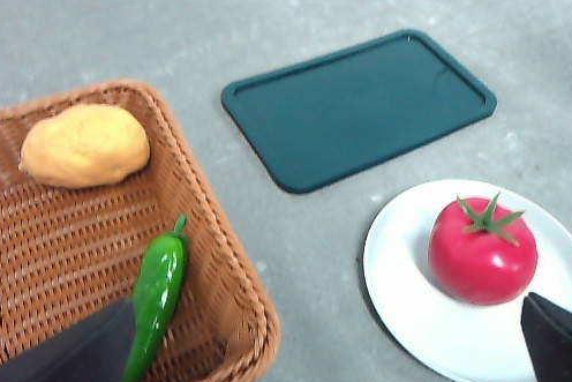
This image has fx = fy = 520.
Question: How far does the arm still need to advance before the fingertips are even with the brown wicker basket at [43, 253] (inches)? Reply in plain English.
Answer: 10.1in from the fingertips.

Question: Forward distance along the gripper's pointing direction, fingertips to the plate at [472, 344] (inches)? Reply in plain English.
Answer: Roughly 8.8in ahead of the tips.

Question: Is the tomato at [481, 241] on the left or right of the gripper as seen in the photo? Reply in plain English.
Answer: From what I can see, right.

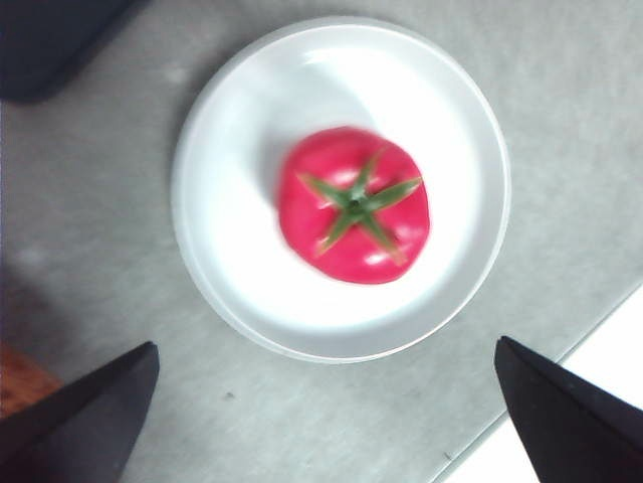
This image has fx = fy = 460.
Question: How far does the arm still need to advance before the fingertips are even with the plate at [325, 72] (inches)? Reply in plain English.
Answer: 6.2in from the fingertips.

Question: Forward distance along the gripper's pointing direction, fingertips to the tomato at [352, 203] (inches)? Reply in plain English.
Answer: Roughly 3.5in ahead of the tips.

